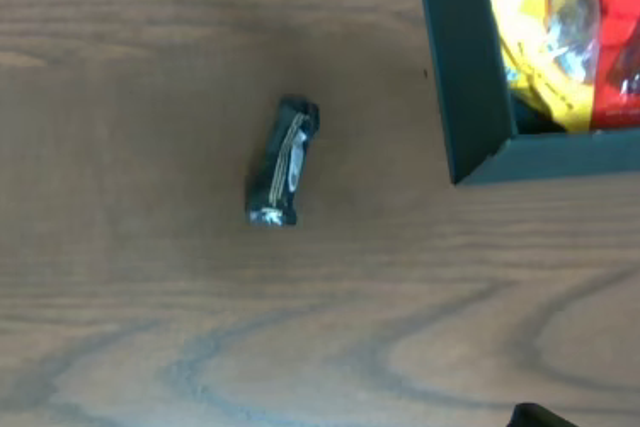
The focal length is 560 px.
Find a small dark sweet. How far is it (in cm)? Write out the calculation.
Position in the image: (269, 196)
Edges: (267, 225), (298, 98)
Size in the image = sqrt((298 - 267)**2 + (225 - 98)**2) = 131 px
Real size ~ 8.3 cm
Distance from the camera = focal length * real size / size in the image = 560 * 8.3 / 131 = 35.5 cm
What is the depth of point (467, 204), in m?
0.35
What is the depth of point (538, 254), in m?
0.34
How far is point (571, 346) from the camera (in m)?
0.33
